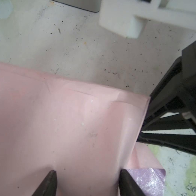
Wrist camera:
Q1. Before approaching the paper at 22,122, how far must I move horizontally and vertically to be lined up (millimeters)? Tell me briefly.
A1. Translate 57 millimeters left and 26 millimeters up.

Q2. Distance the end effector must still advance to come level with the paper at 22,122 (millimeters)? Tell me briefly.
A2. I'd say 32 millimeters.

